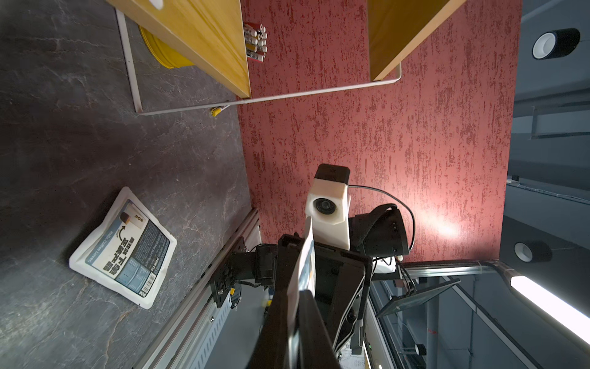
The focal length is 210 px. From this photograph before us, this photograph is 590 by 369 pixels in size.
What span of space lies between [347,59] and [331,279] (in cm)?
71.1

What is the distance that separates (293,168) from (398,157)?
385 millimetres

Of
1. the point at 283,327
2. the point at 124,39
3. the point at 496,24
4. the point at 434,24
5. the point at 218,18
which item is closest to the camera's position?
the point at 283,327

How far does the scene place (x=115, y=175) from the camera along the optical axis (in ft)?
0.823

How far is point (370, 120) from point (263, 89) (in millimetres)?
396

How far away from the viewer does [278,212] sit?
83.6 cm

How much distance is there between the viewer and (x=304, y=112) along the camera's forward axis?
750 mm

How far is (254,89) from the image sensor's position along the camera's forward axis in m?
0.747

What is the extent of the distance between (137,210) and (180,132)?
0.551 ft

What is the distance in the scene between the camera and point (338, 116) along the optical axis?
0.745 m

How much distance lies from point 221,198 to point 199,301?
222mm

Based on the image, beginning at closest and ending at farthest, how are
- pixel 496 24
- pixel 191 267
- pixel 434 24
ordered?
pixel 434 24
pixel 191 267
pixel 496 24

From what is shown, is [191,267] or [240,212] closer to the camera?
[191,267]

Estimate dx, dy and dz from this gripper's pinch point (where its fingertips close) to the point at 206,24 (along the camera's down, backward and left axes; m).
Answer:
(-0.170, -0.072, 0.069)

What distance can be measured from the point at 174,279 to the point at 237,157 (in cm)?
39.5

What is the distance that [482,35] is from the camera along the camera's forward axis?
0.659m

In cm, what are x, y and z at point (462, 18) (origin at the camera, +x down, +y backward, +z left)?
(-48.8, -65.5, -54.0)

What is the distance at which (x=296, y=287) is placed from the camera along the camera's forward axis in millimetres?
91

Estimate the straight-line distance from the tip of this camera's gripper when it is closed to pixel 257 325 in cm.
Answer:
74.6

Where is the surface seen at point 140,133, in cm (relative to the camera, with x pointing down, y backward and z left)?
(-6.5, -29.4, 21.6)

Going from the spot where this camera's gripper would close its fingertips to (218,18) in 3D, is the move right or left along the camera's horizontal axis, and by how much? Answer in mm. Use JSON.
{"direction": "left", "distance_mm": 69}

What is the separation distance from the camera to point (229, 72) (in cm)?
20.7

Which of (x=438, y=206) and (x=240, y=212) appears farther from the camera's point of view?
(x=438, y=206)

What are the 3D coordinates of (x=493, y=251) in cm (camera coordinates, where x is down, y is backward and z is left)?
(24.8, -80.3, -78.1)

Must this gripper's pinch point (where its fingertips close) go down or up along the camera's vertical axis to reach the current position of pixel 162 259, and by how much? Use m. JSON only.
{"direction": "down", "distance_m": 0.053}

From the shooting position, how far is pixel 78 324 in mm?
199

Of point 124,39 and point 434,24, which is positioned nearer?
point 434,24
